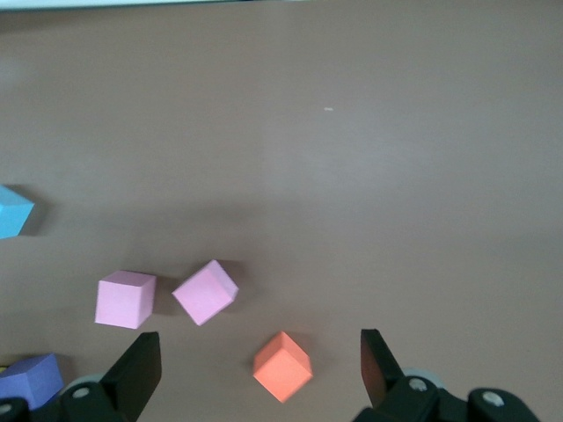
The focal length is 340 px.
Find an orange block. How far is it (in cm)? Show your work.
Position in the image: (283, 368)
Edge pixels: (262, 347), (301, 386)
Apparent size = sqrt((301 - 262)^2 + (386 - 347)^2) = 55 px
True size: about 8.4 cm
Distance = focal length * true size / apparent size = 340 * 8.4 / 55 = 51.9 cm
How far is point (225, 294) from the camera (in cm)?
47.9
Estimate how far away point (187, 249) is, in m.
0.534
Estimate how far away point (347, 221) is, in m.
0.528
